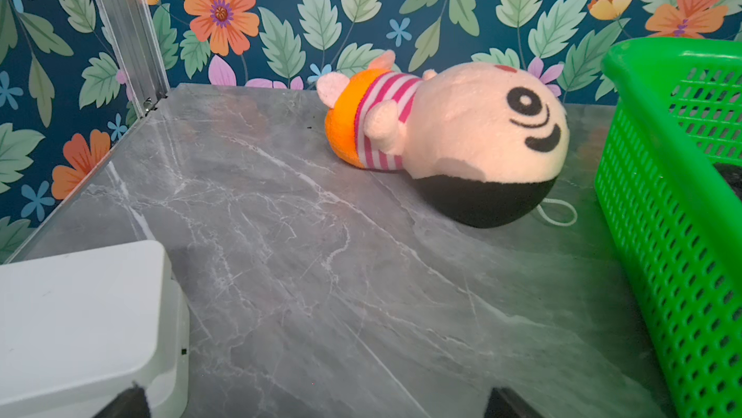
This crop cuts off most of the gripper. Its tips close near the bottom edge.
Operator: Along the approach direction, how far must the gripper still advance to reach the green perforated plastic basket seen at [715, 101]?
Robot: 20.6 centimeters more.
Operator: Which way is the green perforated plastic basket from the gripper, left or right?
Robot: I'd say right.
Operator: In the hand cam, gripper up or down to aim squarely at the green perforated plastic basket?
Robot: Direction: up.
